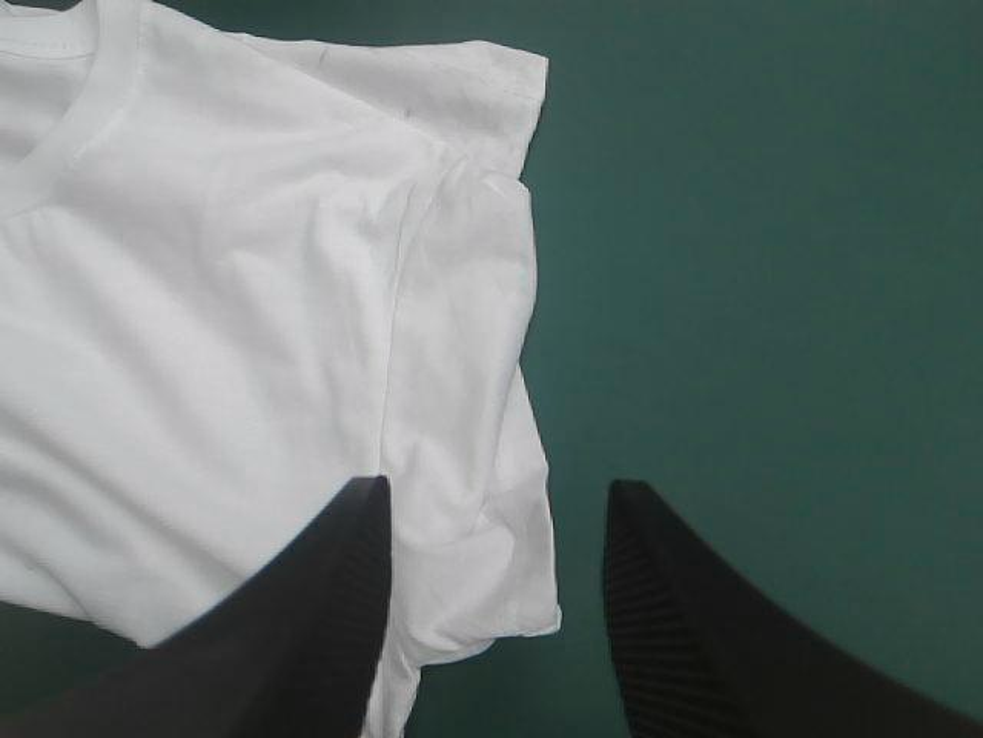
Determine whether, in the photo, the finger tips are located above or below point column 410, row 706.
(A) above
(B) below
(A)
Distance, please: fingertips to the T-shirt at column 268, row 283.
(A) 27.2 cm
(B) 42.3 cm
(A)
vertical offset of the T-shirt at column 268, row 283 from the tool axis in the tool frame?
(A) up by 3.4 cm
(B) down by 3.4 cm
(B)
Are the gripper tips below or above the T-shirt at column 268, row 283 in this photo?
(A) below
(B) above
(A)
